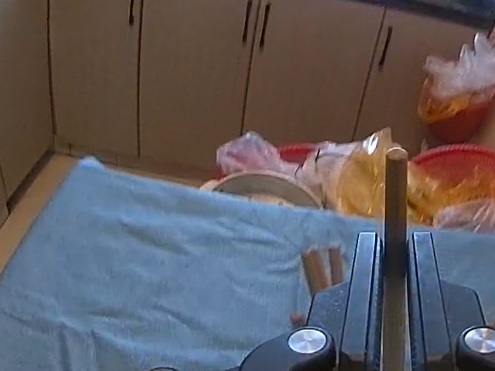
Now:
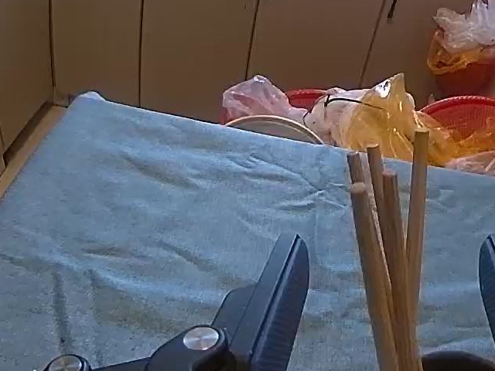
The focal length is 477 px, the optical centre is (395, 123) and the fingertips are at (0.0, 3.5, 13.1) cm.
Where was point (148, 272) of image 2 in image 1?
[144, 333]
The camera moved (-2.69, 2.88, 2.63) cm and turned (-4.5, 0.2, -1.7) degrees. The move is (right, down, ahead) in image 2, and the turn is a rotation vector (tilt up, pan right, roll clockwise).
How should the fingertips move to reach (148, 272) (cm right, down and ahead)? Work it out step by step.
Same point in image 1: (144, 333)
Lens distortion: too large to triangulate
Estimated depth ~ 30.9 cm
Right of the camera ~ -18.5 cm
Down from the camera ~ 11.1 cm
From the fingertips = (right, down, depth) - fingertips = (-18.5, 11.1, 30.9) - (0.0, 3.5, 13.1) = (-18.5, 7.6, 17.8) cm
Would the fingertips close on that exact spot? no
